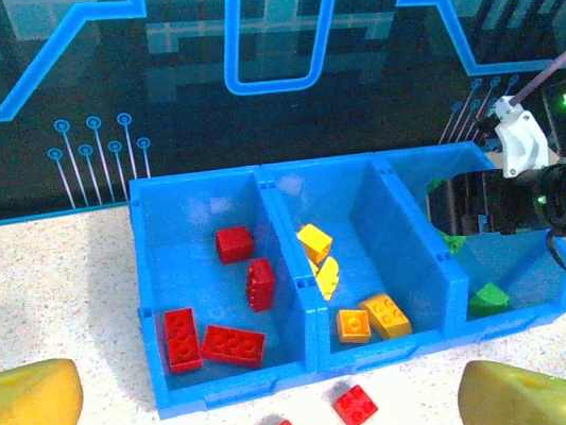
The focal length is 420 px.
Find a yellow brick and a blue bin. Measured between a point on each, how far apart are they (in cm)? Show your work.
Yellow brick: at (391, 322), depth ≈ 46.7 cm
Blue bin: at (364, 199), depth ≈ 54.3 cm
Offset across the image ≈ 14.6 cm
Depth offset = 54.3 − 46.7 = 7.6 cm
Straight-line distance = √(offset across the image² + depth offset²) = √(14.6² + 7.6²) = 16.5 cm
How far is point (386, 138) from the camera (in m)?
0.682
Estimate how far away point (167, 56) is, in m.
0.476
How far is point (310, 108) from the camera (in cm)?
59.2
